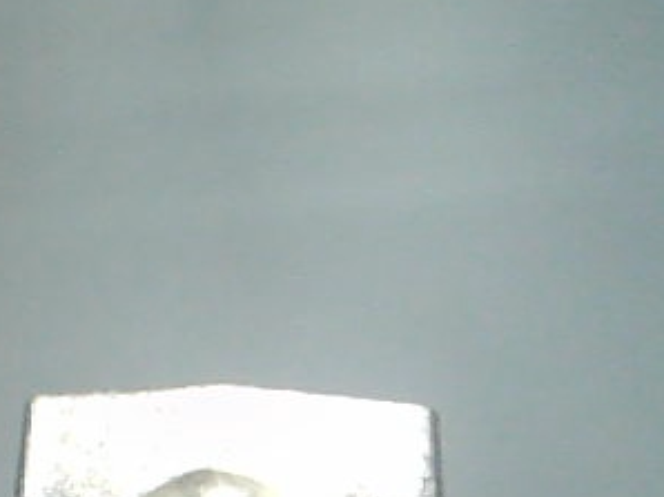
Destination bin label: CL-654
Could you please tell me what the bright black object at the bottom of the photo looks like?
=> The bright object at the bottom is actually white rather than black, and it has a blocky shape with a slightly peaked top edge.
Please identify which of the spot at (319, 266) and the point at (228, 453) is nearest the camera. Tell me briefly.
=> The point at (228, 453) is closer to the camera.
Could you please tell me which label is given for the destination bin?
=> CL-654
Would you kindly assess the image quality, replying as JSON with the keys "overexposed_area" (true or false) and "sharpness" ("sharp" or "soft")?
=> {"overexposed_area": true, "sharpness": "soft"}
For this photo, is the spot at (370, 74) or the spot at (524, 284) closer to the camera? Tell me briefly.
=> Pretty sure it's the spot at (524, 284).
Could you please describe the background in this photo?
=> The background is a plain, mostly featureless grey surface with a slight blue-green tint.
